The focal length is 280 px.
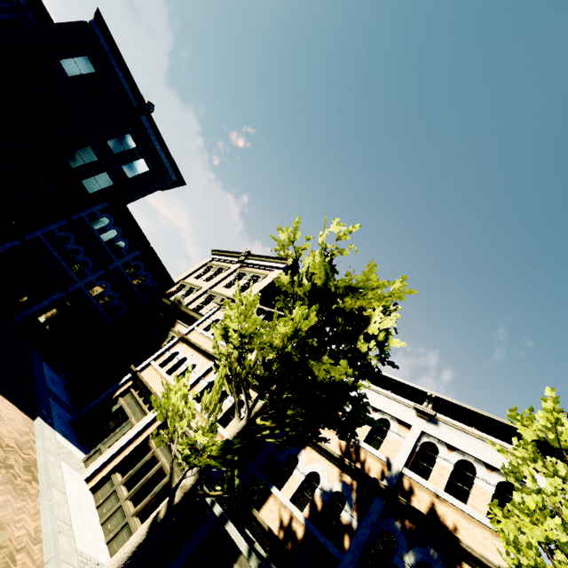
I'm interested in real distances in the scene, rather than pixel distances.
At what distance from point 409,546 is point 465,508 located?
172 cm

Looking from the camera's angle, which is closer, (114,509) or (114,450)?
(114,509)

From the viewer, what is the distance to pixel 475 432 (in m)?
8.53

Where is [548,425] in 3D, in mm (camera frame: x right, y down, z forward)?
(4136, 2210, 4434)

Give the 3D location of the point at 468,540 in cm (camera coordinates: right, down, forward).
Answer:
(445, 621, 686)

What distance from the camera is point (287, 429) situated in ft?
25.5

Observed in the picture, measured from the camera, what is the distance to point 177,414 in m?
6.37

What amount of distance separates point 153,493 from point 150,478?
672 mm

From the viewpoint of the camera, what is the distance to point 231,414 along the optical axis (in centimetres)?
1059

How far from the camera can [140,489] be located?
9.38 m

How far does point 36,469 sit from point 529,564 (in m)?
11.5

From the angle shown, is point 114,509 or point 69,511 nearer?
point 69,511

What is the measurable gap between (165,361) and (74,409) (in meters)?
5.34

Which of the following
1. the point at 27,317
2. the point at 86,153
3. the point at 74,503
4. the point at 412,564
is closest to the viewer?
the point at 412,564

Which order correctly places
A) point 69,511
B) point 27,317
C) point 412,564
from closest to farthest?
point 412,564, point 69,511, point 27,317

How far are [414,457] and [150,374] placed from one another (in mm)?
12053

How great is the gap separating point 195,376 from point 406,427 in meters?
8.62

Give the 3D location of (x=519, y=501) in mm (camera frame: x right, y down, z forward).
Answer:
(4051, 3746, 4883)

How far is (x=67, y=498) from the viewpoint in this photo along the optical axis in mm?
8227

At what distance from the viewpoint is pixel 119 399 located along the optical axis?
13570mm

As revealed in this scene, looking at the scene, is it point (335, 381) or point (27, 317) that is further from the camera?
point (27, 317)

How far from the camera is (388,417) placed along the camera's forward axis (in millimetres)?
9984

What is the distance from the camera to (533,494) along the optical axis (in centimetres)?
410
